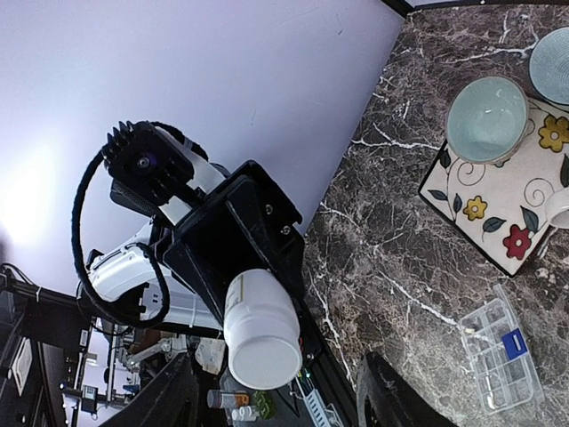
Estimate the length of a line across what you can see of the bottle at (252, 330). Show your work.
Physical size ≈ 3.2 cm
Opposite edges: (224, 335), (299, 322)
Apparent size = √((299 − 224)² + (335 − 322)²) = 76 px
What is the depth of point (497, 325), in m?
0.277
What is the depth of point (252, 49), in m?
0.567
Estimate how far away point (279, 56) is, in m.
0.586
